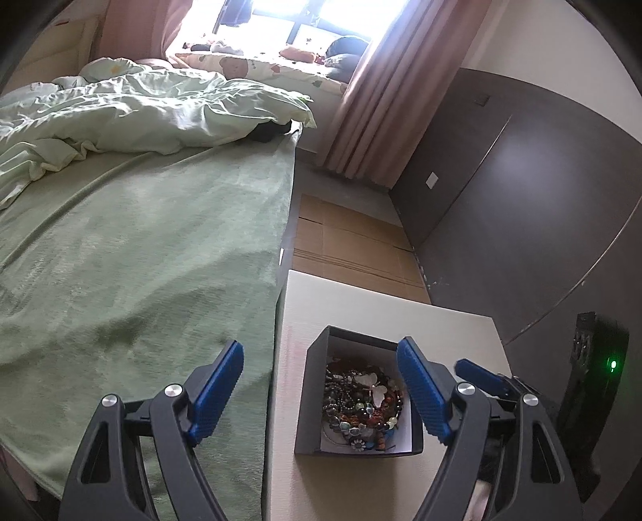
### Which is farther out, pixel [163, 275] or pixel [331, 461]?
Pixel [163, 275]

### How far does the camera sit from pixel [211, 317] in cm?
About 24.2 centimeters

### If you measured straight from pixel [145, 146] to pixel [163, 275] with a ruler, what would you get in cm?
About 36.7 centimeters

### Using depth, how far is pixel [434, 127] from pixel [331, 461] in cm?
About 174.9 centimeters

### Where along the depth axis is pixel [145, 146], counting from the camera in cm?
About 37.7 centimeters

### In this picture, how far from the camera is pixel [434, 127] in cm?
About 128.4 centimeters

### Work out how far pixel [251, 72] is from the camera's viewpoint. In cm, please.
About 112.5 centimeters

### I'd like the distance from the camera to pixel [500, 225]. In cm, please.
About 78.4 centimeters

